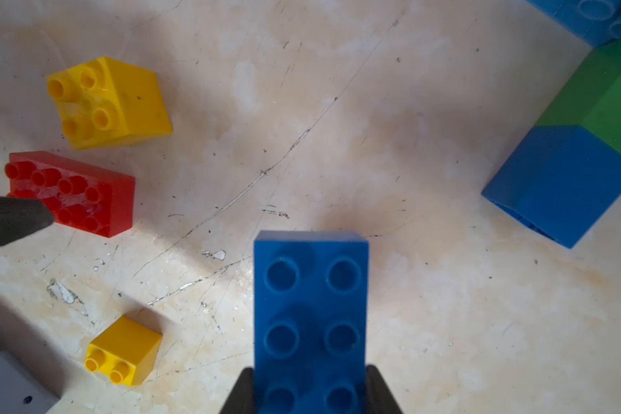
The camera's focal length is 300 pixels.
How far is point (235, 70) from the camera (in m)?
0.162
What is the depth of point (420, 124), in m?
0.157
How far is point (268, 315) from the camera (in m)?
0.082
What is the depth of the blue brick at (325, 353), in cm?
8.2
